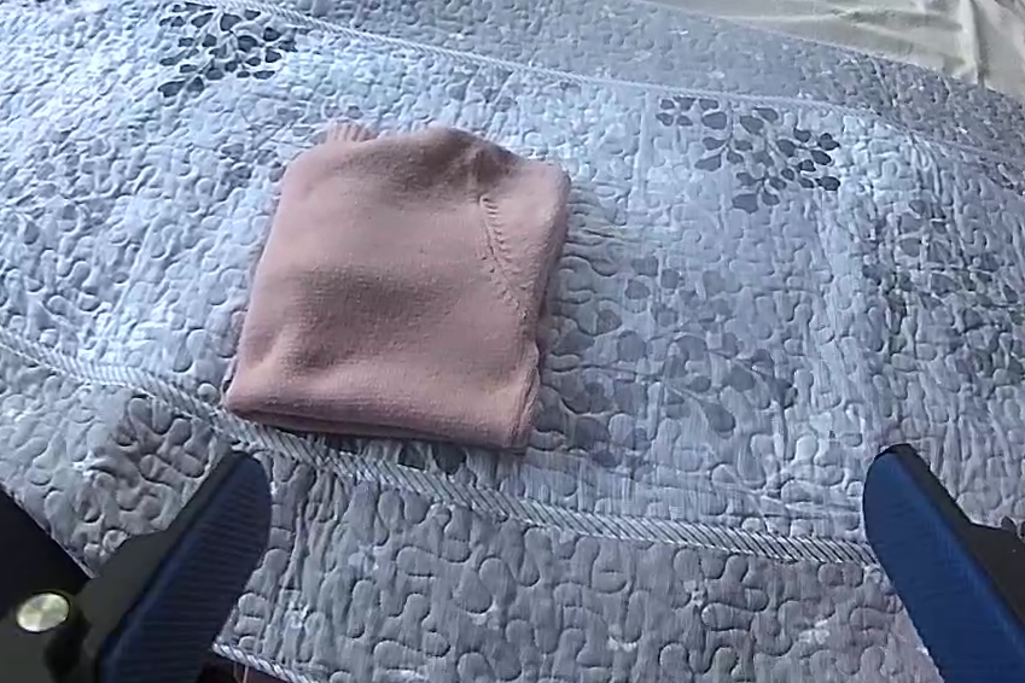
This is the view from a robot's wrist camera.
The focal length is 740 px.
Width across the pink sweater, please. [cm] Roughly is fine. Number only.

21

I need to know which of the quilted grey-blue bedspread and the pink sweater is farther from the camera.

quilted grey-blue bedspread

